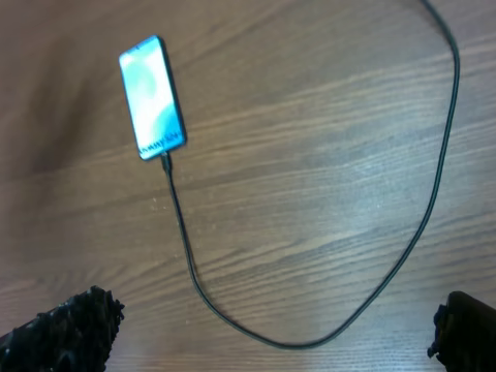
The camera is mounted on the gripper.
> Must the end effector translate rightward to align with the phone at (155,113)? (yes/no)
No
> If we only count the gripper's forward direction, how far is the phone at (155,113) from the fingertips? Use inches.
The approach-axis offset between the TCP and the phone at (155,113) is 14.5 in.
